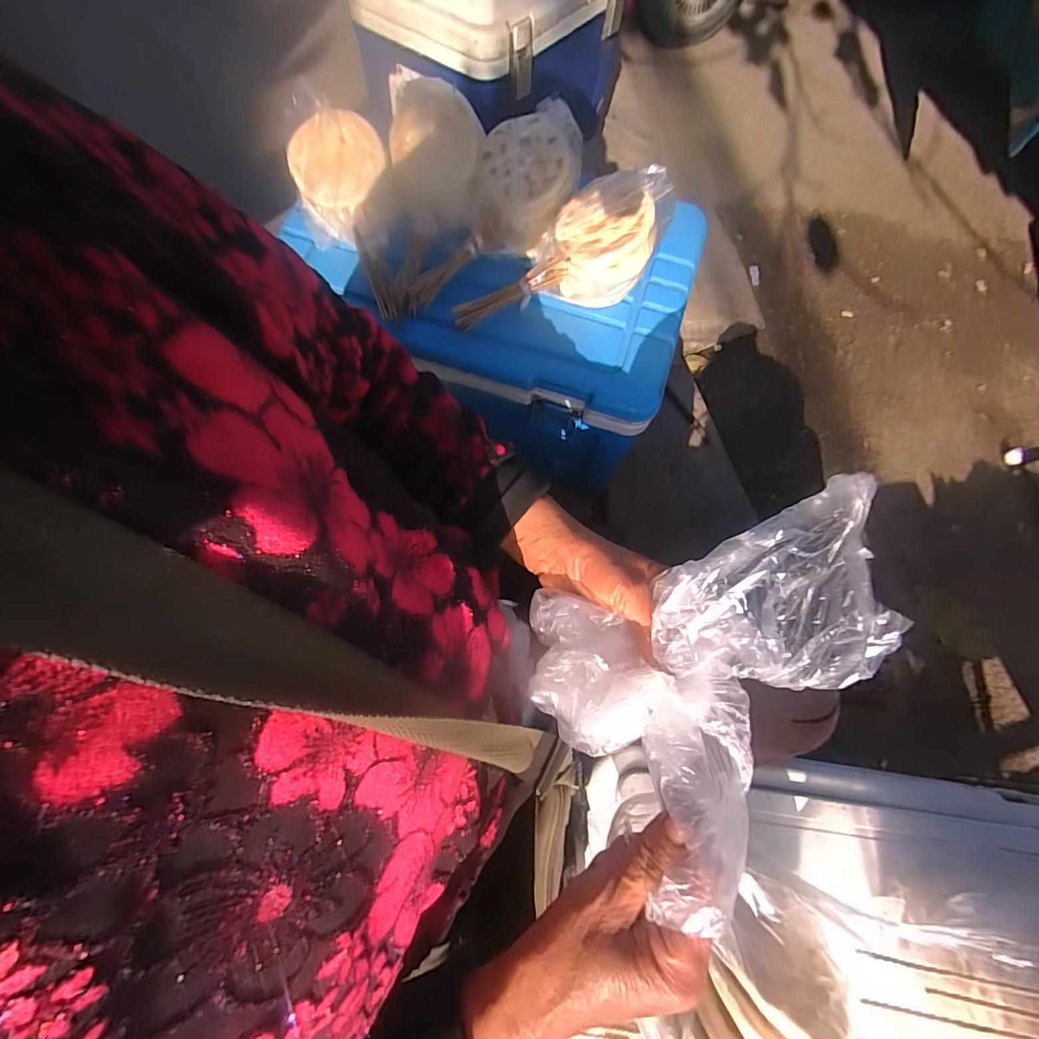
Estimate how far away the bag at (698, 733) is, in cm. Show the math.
Edge pixels: (572, 748), (906, 620)
True size ≈ 20.0 cm
Apparent size = √((906 - 572)² + (748 - 620)²) = 358 px
Focal length ≈ 470 px
Depth = focal length × true size / apparent size = 470 × 20.0 / 358 = 26.3 cm
